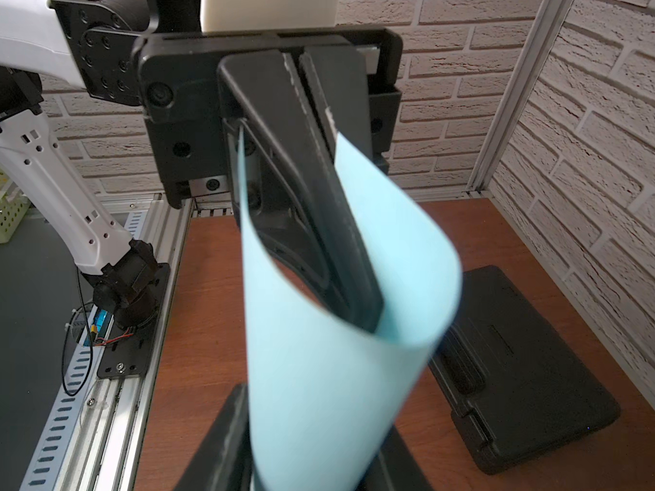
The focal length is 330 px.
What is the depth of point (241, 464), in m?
0.074
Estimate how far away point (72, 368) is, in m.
0.495
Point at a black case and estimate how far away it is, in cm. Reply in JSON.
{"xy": [522, 372], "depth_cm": 42.2}
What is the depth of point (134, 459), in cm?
41.7
